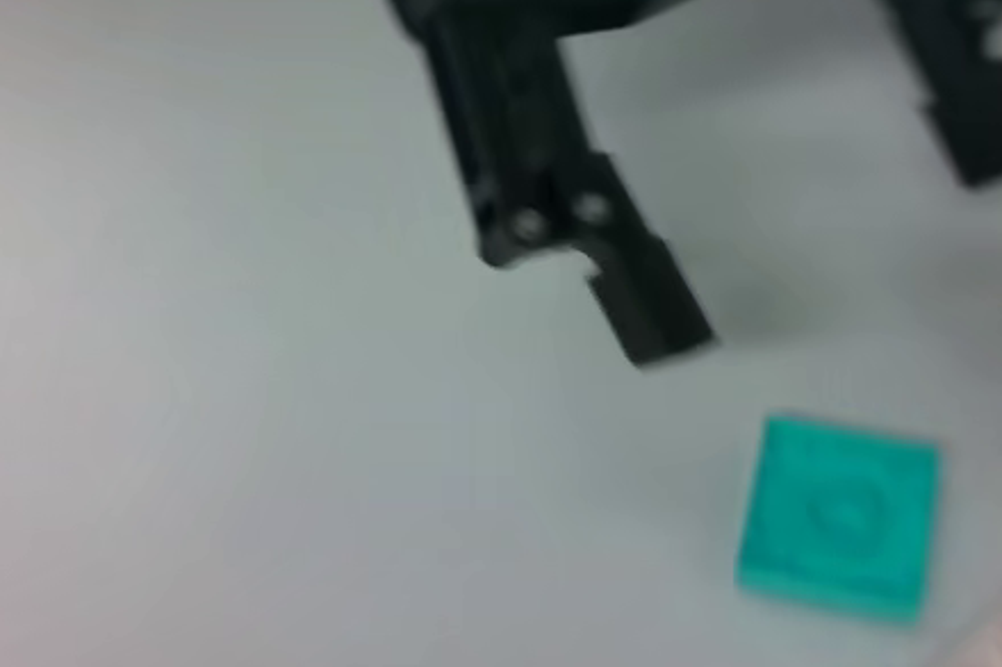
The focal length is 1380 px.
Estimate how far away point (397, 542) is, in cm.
25.6
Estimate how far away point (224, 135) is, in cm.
31.2
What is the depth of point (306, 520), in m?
0.260
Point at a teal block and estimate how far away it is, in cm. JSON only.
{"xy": [841, 515], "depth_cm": 24.3}
